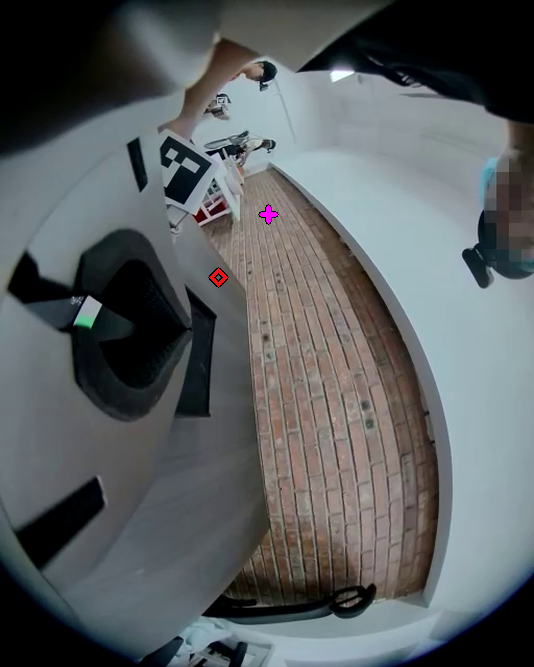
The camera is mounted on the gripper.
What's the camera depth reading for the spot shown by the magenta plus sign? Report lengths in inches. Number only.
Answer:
52.9
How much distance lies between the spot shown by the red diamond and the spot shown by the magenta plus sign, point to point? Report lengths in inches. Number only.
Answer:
47.1
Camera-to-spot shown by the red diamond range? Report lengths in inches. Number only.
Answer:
24.8
